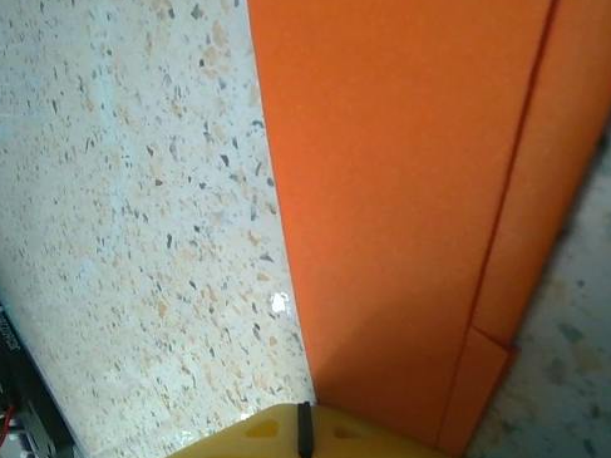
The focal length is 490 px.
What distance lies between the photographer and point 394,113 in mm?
61

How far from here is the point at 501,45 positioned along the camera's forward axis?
5.0cm

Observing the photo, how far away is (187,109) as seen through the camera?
101 millimetres

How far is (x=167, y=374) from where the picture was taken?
144 mm

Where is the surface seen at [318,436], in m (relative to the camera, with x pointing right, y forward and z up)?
(0.002, 0.075, -0.032)

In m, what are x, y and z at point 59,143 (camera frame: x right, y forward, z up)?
(-0.082, 0.164, 0.028)

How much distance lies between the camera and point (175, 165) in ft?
0.36

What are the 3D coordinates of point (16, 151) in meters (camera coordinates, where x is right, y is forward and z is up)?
(-0.122, 0.207, 0.033)

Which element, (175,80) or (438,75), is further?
(175,80)

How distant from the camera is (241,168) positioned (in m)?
0.09

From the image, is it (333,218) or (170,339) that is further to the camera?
(170,339)

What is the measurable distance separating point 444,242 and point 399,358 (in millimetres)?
20

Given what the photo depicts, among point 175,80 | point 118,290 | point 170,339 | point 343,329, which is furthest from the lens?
point 118,290

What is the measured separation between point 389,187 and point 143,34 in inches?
2.83

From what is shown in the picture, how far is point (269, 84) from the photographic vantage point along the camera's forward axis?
7.7 centimetres

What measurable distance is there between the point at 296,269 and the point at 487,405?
0.04m

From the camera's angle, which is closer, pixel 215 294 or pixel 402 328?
pixel 402 328

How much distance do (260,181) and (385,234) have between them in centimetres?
3.0

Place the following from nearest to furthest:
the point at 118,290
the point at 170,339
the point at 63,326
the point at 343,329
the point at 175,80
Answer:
the point at 343,329 < the point at 175,80 < the point at 170,339 < the point at 118,290 < the point at 63,326

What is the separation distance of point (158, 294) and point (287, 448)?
75 millimetres

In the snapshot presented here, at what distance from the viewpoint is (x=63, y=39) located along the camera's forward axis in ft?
0.46

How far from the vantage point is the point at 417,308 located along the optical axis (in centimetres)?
6.6
